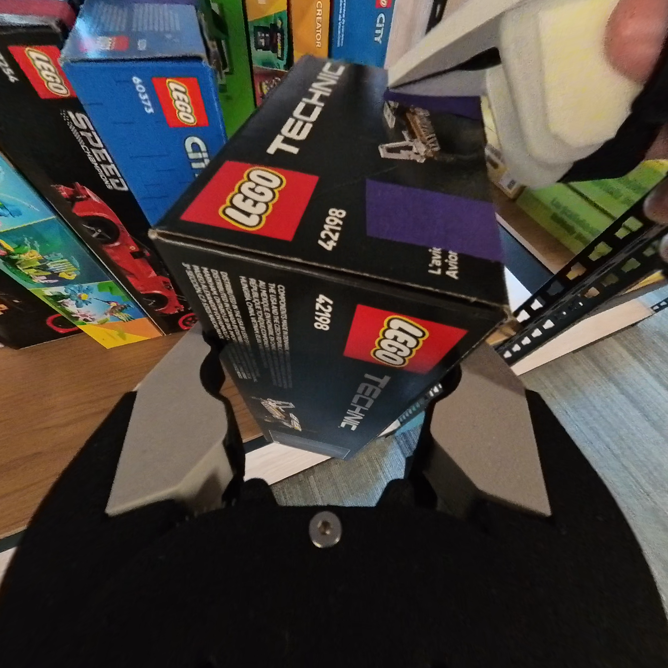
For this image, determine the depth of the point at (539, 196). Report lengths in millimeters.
529 millimeters

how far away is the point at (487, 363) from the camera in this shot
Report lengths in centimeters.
9.4 centimeters

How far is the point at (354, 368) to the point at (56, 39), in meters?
0.210 meters

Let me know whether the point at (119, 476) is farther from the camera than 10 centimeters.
no

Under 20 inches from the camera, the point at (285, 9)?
yes

